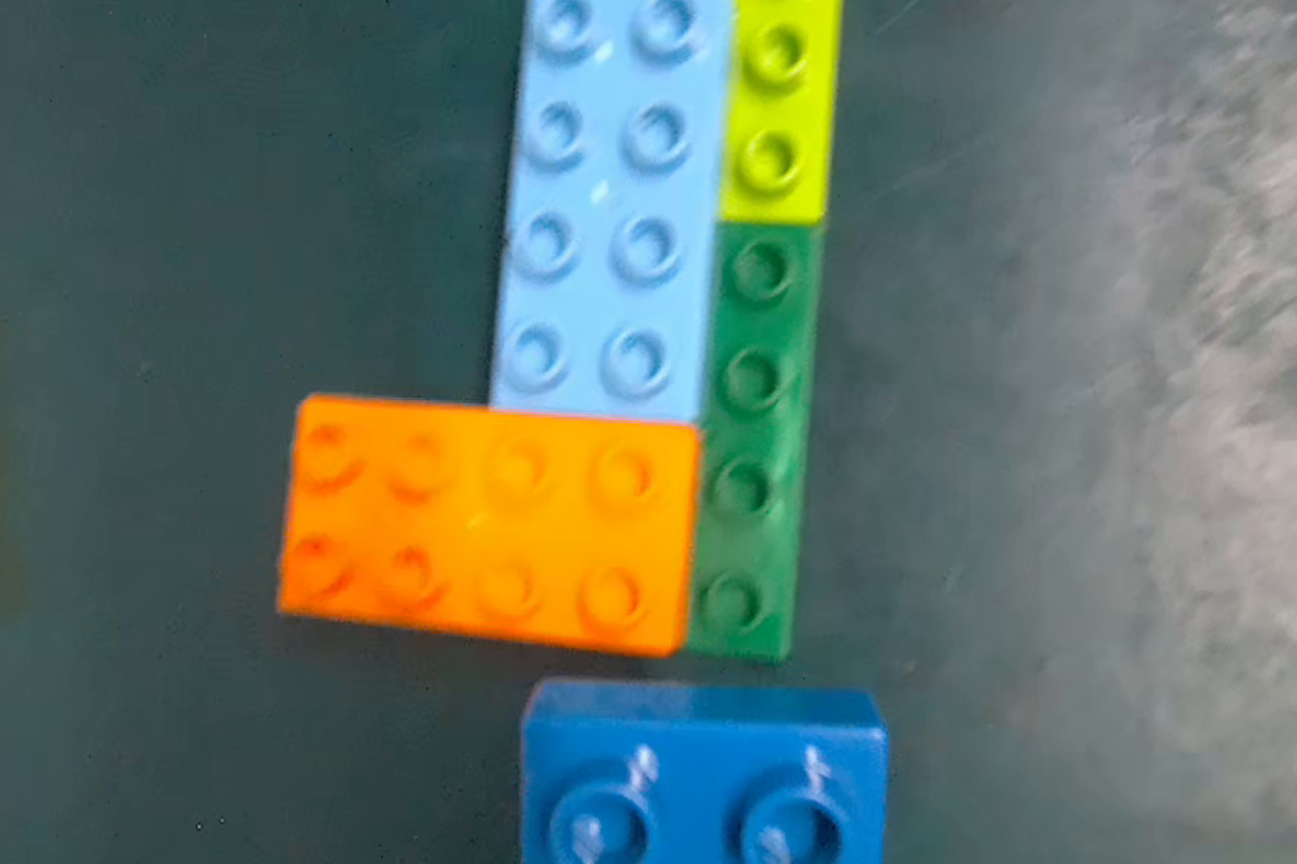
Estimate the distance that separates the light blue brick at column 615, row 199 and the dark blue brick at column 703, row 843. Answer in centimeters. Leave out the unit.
9.6
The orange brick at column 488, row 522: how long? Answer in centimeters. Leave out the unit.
6.4
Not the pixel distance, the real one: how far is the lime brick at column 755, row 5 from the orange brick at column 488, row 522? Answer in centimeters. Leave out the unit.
8.7
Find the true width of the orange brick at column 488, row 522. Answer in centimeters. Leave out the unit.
3.2
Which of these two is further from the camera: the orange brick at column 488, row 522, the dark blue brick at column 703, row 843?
orange brick
